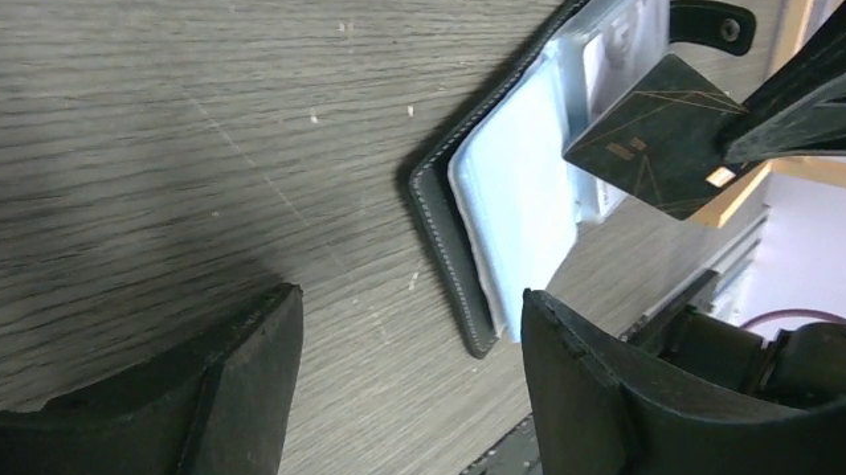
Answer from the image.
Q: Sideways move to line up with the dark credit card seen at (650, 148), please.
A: right 9.4 centimeters
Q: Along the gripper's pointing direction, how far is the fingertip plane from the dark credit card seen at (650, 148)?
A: about 8.6 centimeters
